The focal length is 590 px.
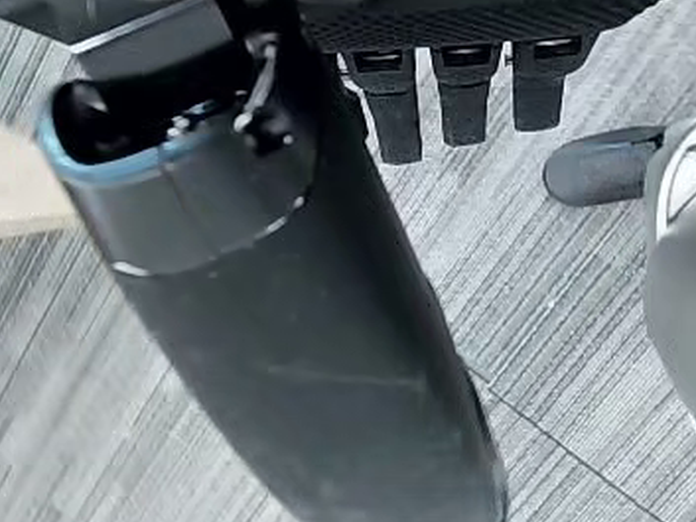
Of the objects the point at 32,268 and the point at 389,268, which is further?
the point at 32,268

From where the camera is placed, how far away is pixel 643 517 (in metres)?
0.594

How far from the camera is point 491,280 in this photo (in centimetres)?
59.9

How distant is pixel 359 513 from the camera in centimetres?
9.1

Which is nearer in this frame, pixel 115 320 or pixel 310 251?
pixel 310 251

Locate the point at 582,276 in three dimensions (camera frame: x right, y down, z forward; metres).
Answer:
(0.230, 0.015, 0.567)

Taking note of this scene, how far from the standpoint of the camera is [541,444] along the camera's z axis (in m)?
0.615

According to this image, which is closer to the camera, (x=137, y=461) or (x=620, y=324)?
(x=620, y=324)

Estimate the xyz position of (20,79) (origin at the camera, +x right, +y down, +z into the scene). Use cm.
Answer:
(-40.0, -22.5, 74.2)

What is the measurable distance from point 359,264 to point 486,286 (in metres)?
0.548

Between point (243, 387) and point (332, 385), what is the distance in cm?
1.1

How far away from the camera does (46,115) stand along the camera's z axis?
2.54 inches

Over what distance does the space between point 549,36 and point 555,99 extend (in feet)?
0.195

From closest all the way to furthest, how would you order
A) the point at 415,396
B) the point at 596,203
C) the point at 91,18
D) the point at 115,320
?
the point at 91,18, the point at 415,396, the point at 596,203, the point at 115,320

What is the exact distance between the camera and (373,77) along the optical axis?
0.376 feet

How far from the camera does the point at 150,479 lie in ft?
2.607

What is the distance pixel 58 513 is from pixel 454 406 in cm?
91.8

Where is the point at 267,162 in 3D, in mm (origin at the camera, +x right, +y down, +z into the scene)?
(-8, -11, 62)

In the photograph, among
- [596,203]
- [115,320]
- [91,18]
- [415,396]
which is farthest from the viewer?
[115,320]

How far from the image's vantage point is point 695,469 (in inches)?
22.61

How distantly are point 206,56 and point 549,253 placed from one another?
21.94 inches

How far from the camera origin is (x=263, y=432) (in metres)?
0.083

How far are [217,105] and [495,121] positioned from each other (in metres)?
0.547
